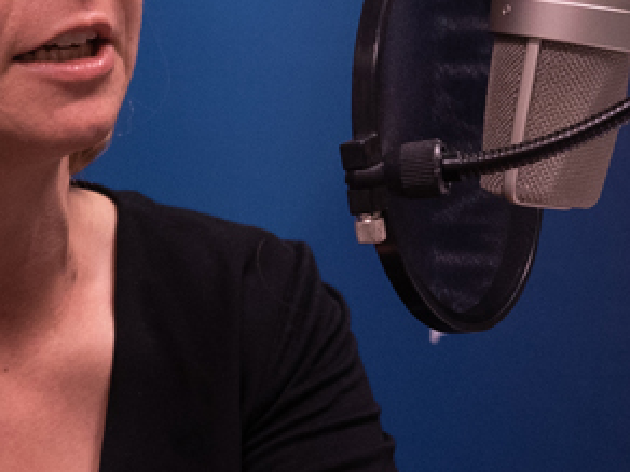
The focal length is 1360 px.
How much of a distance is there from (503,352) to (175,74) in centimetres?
54

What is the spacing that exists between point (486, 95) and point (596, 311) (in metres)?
1.08

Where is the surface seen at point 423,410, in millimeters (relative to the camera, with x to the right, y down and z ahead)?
(135, 217, 1709)

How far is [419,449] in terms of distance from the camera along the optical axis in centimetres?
171

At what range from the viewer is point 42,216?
1.11 m

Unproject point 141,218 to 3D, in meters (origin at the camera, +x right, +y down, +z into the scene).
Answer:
(-0.16, -0.02, 1.23)

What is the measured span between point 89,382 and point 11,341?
72mm

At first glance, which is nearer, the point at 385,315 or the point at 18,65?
the point at 18,65

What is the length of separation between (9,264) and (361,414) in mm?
319

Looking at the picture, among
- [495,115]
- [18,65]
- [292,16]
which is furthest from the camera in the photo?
[292,16]

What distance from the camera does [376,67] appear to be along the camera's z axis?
0.64 m

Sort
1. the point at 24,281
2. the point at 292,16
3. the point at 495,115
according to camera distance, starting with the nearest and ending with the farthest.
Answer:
the point at 495,115 → the point at 24,281 → the point at 292,16

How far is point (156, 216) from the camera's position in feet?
4.07

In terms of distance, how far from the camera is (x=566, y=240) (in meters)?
1.72

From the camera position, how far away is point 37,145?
0.95 metres

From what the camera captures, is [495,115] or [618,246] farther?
[618,246]

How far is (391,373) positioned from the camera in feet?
5.59

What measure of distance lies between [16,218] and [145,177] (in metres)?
0.58

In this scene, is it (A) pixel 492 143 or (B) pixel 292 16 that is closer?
(A) pixel 492 143

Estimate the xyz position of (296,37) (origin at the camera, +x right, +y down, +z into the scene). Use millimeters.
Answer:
(-22, -236, 1609)

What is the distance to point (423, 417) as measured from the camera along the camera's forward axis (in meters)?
1.71

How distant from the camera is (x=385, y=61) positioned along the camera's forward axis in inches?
25.5

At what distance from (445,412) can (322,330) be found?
1.83 feet
